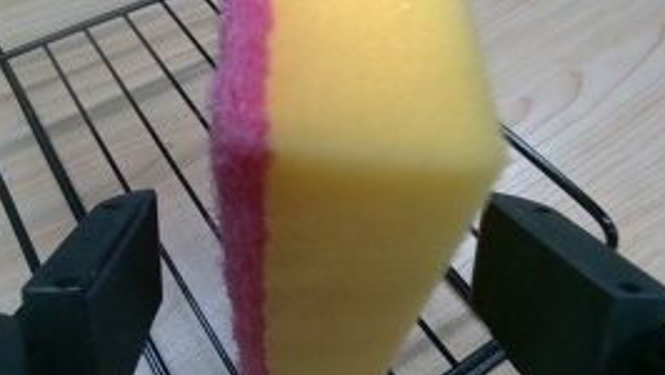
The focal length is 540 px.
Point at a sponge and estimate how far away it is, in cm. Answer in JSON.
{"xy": [358, 146], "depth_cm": 5.1}
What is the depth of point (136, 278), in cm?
8.7
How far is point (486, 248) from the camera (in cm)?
9.7
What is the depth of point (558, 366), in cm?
7.9
